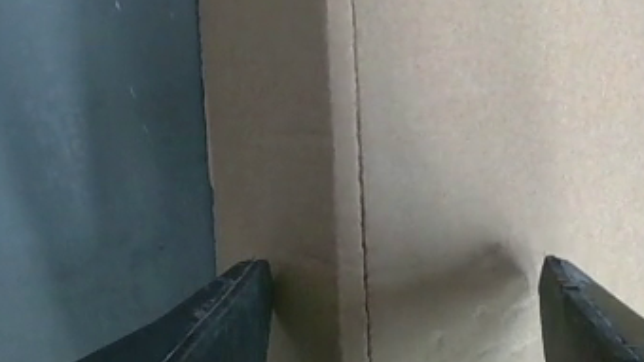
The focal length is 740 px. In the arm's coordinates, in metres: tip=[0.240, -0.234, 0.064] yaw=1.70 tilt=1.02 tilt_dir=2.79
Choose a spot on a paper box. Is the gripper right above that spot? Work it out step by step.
Paper box: at (635, 69)
Going straight down, the gripper lands at: (402, 278)
Offset right in the image ≈ 0.057 m
Offset up in the image ≈ 0.045 m
Image right, in the arm's axes = (cos(yaw), sin(yaw)) = (cos(1.70), sin(1.70)) = (-0.129, 0.992)
Image up, in the arm's axes = (-sin(yaw), cos(yaw)) = (-0.992, -0.129)
Move = offset right × image right + offset up × image up = 0.057 × (-0.129, 0.992) + 0.045 × (-0.992, -0.129) = (-0.052, 0.051) m
Goal = tip + move = (0.240, -0.234) + (-0.052, 0.051) = (0.188, -0.183) m
Length of the move = √((-0.052)² + 0.051²) = 0.073 m
Lined up (within 0.02 m)? 0.073 ≥ 0.02, so no
